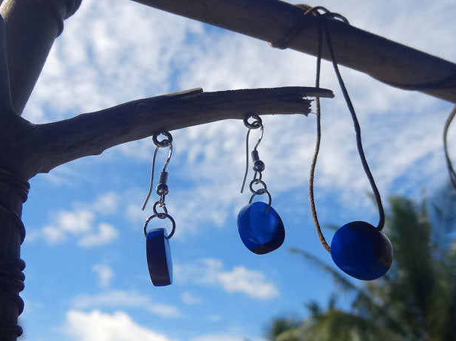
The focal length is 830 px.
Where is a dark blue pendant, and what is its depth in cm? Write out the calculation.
Position in the image: (361, 251)
Endpoints: (334, 234), (390, 266)
Apparent span = √((390 − 334)² + (266 − 234)²) = 64 px
Physical span ≈ 2.0 cm
Depth = focal length × physical span ÷ apparent span = 830 × 2.0 ÷ 64 = 25.9 cm
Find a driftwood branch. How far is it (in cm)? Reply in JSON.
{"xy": [90, 128], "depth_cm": 23.7}
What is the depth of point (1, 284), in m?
0.223
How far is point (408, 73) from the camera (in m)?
0.340
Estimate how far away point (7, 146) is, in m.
0.228
